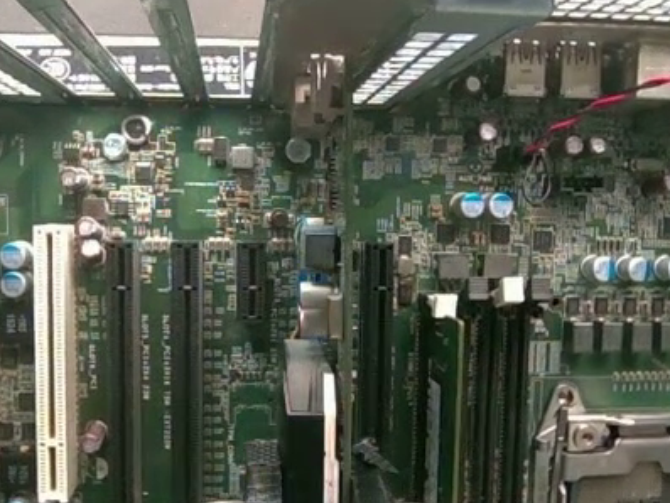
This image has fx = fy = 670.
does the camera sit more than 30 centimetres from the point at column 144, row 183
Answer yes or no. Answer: No
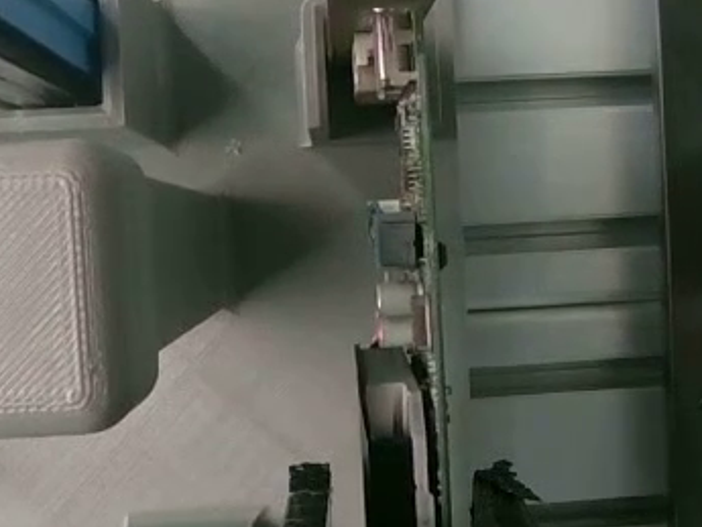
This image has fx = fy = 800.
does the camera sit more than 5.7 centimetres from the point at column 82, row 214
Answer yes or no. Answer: Yes
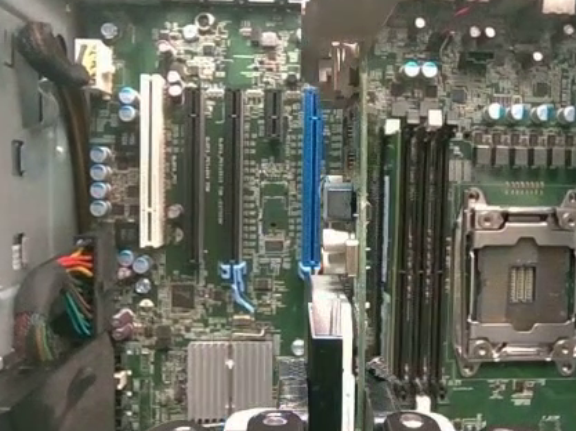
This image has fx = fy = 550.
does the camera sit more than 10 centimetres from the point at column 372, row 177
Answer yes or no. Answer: Yes
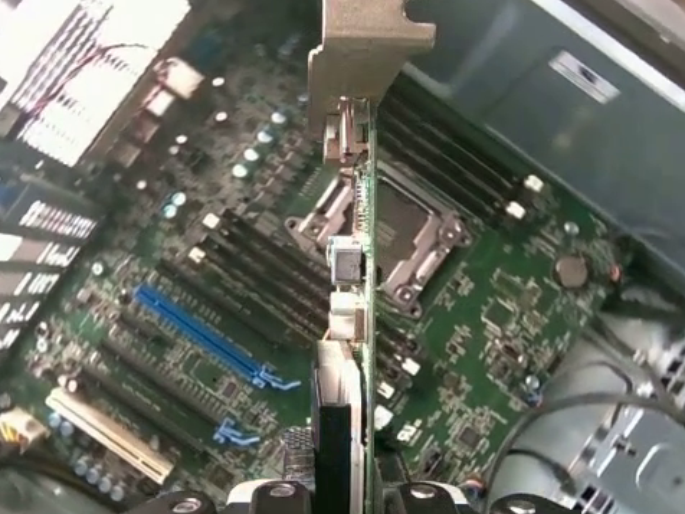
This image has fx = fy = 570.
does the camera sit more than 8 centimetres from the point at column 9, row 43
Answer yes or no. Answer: Yes
